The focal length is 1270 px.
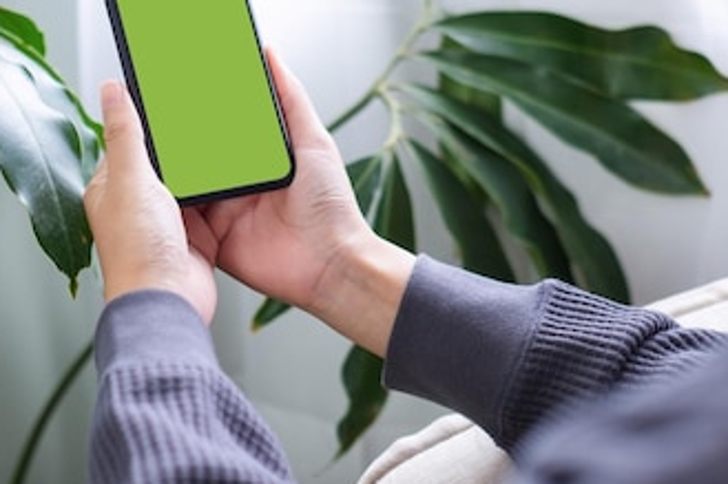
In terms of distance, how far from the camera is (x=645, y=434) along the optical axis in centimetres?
31

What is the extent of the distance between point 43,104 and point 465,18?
1.58ft

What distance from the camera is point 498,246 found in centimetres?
110

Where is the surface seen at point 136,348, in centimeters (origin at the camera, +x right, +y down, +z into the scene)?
(-10, 5, 56)

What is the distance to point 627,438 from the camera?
316mm

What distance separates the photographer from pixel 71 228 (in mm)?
677

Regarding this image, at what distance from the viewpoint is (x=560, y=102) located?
1.06 meters

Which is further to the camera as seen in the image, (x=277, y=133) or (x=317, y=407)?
(x=317, y=407)

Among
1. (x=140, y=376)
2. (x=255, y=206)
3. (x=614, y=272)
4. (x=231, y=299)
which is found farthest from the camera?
(x=231, y=299)

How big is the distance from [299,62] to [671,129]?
37 centimetres

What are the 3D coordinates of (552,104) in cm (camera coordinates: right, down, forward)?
(16, -12, 106)

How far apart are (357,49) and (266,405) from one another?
1.32ft

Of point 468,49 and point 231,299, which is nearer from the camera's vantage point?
point 468,49

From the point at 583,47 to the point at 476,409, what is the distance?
1.50ft

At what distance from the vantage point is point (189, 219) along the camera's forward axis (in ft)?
2.58

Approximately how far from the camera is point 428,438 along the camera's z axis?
0.79m

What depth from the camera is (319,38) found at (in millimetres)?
1260

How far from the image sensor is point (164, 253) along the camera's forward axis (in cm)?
67

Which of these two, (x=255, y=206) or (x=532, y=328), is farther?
(x=255, y=206)

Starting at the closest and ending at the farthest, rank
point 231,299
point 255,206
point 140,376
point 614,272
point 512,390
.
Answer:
point 140,376 < point 512,390 < point 255,206 < point 614,272 < point 231,299

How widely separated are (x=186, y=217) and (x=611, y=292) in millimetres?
439

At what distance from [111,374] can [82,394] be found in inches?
37.7

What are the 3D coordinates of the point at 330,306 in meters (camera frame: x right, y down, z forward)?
(-0.02, 0.04, 0.78)
